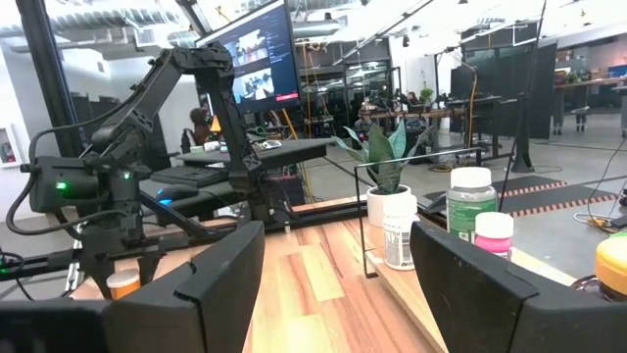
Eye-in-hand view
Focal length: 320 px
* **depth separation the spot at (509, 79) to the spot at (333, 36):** 125 cm
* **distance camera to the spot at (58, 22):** 406 cm
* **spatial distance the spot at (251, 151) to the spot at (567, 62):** 563 cm
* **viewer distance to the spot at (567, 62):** 451 cm
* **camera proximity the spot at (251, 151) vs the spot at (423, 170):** The spot at (251, 151)
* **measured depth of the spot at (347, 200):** 87 cm
